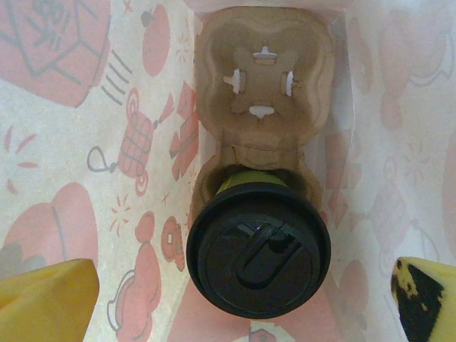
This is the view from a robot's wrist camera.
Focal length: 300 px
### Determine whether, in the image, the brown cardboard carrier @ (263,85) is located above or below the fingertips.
In the image, the brown cardboard carrier @ (263,85) is above the fingertips.

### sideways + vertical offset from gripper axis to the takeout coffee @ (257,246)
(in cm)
Move 0.9 centimeters to the right and 4.6 centimeters down.

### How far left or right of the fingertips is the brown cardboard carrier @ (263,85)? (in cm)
I'd say 2.0 centimeters to the right.

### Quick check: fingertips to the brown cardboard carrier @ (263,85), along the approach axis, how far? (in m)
About 0.206 meters.

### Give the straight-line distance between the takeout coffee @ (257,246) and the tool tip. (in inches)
The gap is 3.1 inches.

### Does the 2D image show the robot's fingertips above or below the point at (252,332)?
The robot's fingertips appear above the point at (252,332) in the 2D image.

